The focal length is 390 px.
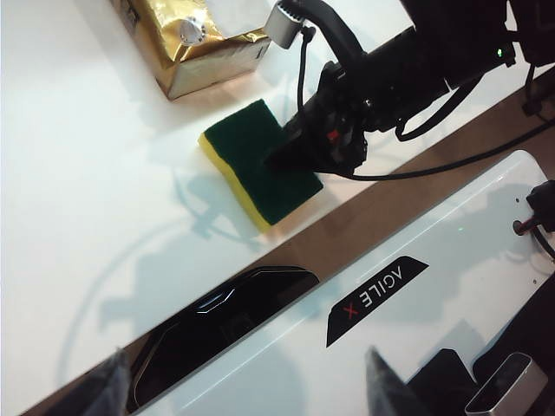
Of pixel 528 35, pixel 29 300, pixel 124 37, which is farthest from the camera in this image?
pixel 124 37

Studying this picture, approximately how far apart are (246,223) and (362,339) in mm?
159

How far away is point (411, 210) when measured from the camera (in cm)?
46.4

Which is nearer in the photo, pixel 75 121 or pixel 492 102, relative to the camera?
pixel 75 121

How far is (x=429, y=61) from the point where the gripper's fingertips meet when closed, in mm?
236

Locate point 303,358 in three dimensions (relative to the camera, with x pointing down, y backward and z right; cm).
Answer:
(13.5, -35.7, 1.7)

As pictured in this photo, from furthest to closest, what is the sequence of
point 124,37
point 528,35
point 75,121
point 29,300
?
1. point 124,37
2. point 75,121
3. point 29,300
4. point 528,35

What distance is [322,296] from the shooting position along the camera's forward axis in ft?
1.253

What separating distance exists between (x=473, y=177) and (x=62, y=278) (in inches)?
18.46

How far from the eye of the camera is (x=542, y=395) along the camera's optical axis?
1.006ft

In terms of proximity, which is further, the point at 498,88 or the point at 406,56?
the point at 498,88

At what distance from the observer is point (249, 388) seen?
1.096 ft

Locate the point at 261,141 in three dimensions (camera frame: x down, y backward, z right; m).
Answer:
(-0.061, -0.357, -0.021)

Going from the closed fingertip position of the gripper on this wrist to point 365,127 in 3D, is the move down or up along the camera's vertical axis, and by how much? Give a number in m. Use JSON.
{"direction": "up", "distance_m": 0.097}

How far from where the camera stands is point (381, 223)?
0.442m

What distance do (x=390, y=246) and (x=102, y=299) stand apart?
28.3 centimetres

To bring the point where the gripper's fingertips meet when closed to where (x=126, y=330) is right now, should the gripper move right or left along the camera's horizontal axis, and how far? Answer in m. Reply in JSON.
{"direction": "left", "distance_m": 0.114}

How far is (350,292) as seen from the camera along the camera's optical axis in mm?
392

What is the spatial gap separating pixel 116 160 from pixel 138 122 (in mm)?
40

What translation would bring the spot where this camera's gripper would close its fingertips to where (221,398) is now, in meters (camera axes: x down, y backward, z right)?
(0.118, -0.230, -0.043)

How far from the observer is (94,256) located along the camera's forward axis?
310 millimetres

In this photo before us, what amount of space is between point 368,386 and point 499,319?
191mm

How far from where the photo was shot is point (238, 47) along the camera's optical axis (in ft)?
1.123

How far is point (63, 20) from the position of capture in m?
0.340

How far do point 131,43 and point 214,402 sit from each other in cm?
32.1

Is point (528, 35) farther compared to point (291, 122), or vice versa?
point (291, 122)

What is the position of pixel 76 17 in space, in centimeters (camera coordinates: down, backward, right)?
(-16.7, -34.5, -18.2)
